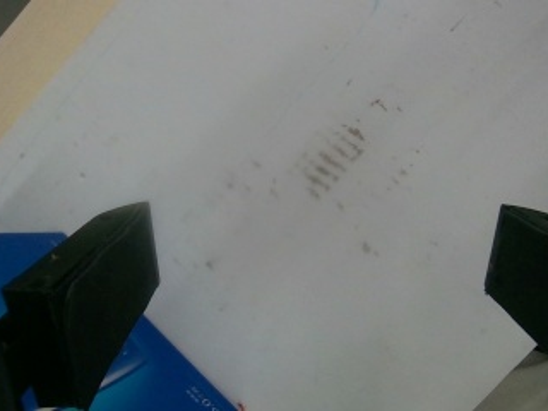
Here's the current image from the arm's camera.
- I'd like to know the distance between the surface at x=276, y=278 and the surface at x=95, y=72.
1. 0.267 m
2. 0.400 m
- 1
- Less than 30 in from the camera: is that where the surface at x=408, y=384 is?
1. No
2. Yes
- 2
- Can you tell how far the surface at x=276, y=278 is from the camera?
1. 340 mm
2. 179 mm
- 1
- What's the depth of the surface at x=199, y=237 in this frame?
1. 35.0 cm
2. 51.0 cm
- 1
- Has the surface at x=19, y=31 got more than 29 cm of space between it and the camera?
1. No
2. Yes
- 2
